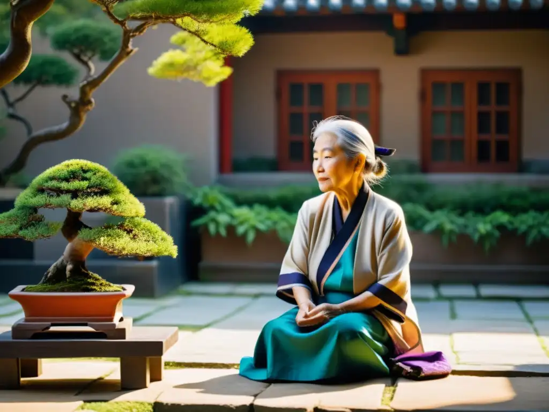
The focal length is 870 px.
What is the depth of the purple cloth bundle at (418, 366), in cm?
470.7
